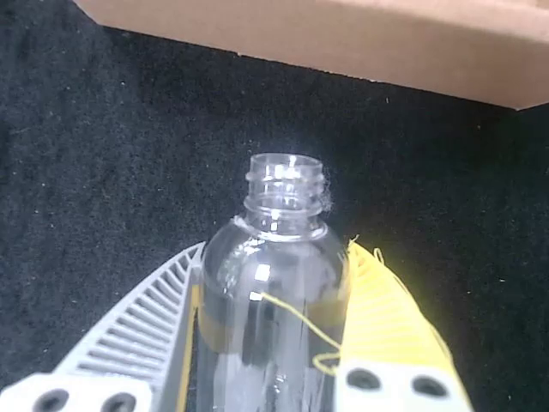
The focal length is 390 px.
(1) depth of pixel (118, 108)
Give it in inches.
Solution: 6.1
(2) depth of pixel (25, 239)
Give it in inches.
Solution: 6.1
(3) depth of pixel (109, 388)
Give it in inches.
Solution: 2.9
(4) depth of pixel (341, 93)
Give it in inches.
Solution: 6.1
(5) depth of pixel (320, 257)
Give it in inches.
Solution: 4.3
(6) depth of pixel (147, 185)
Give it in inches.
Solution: 6.1
